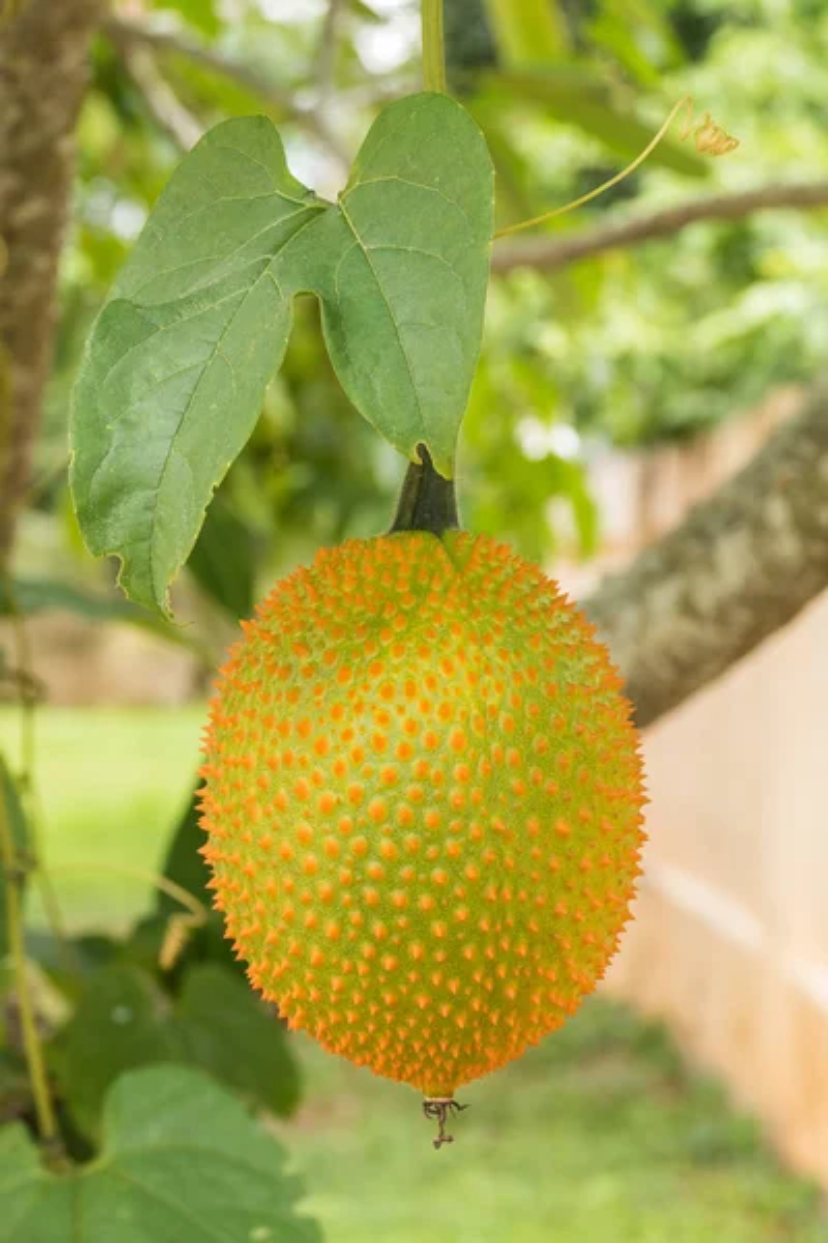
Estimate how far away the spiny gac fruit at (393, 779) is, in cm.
57.2
